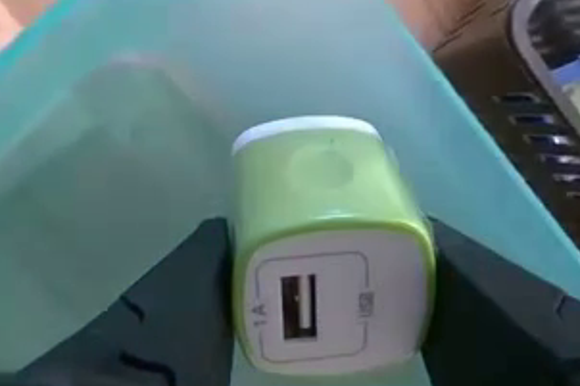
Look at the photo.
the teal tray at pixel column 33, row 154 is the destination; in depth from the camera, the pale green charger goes farther
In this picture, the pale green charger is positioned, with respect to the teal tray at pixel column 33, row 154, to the right.
